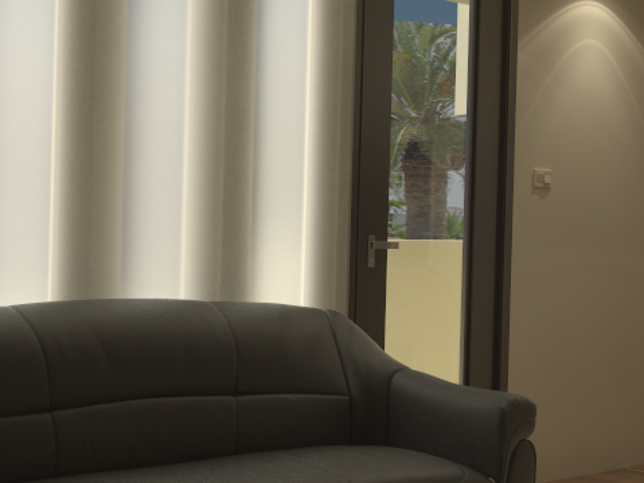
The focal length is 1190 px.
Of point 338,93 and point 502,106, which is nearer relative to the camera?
point 338,93

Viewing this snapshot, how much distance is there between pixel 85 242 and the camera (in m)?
3.99

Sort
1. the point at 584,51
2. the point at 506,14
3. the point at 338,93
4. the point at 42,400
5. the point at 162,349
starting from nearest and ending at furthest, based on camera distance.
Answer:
the point at 42,400, the point at 162,349, the point at 338,93, the point at 506,14, the point at 584,51

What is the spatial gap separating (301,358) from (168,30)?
1242 millimetres

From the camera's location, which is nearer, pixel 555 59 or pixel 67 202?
pixel 67 202

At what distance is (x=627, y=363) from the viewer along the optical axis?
239 inches

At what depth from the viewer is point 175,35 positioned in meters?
4.20

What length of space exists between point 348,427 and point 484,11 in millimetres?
2113

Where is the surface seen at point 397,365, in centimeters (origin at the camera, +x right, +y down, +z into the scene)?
(27, 45, 432)

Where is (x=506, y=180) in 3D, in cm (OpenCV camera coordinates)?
(83, -27, 542)

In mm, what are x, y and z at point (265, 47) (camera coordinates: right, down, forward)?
(-213, -728, 4471)

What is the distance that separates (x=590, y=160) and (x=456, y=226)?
941 millimetres

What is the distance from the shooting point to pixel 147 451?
364cm

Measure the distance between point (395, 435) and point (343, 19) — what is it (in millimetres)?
1657

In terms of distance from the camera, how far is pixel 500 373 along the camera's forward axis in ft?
17.8

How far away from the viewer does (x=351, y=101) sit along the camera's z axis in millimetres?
4767

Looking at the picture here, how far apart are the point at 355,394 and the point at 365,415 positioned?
0.08 metres

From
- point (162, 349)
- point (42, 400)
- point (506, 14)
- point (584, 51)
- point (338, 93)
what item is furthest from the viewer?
point (584, 51)

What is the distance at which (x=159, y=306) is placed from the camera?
3.86 meters

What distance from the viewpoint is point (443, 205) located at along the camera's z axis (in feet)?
17.2

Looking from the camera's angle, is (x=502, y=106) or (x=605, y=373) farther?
(x=605, y=373)

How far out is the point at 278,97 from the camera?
178 inches

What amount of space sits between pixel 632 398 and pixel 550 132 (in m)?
1.48
